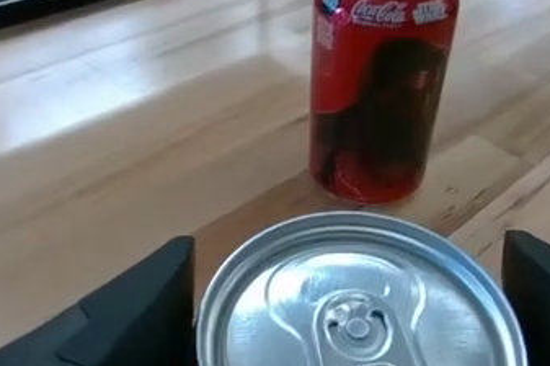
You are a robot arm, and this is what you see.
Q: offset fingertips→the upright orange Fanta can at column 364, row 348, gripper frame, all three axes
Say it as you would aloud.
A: zero centimetres right, zero centimetres down and three centimetres back
